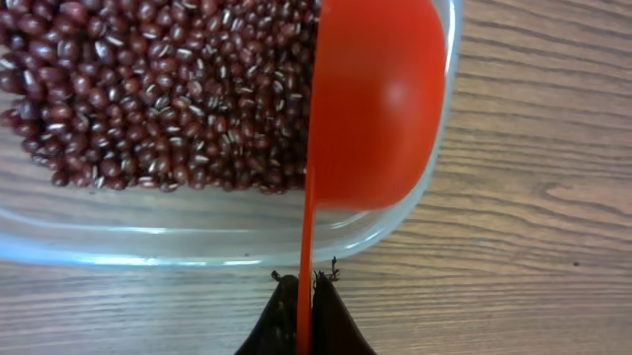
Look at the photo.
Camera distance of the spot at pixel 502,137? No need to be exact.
Around 20 centimeters.

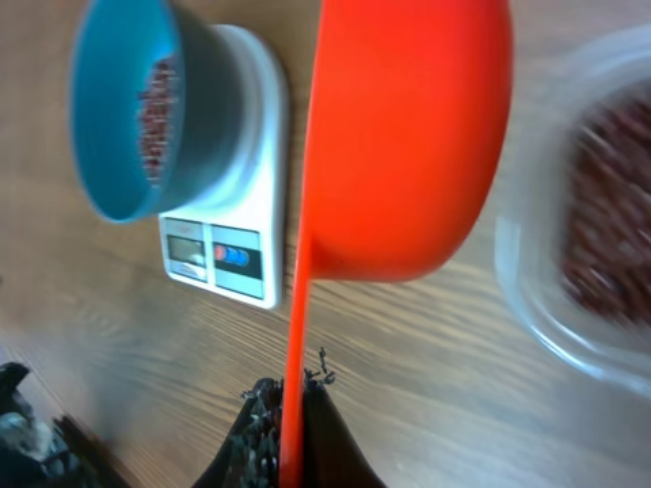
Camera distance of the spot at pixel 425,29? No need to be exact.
Around 9 centimeters.

